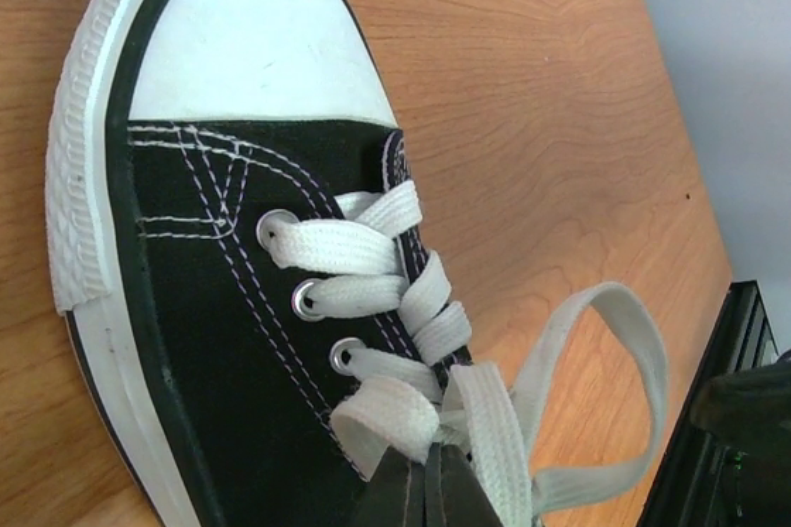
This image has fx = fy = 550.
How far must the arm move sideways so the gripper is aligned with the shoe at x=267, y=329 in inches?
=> 1.3 inches left
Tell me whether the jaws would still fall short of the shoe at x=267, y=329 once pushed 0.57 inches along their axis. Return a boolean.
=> true
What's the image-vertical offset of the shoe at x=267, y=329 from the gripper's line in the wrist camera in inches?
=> 0.5 inches up
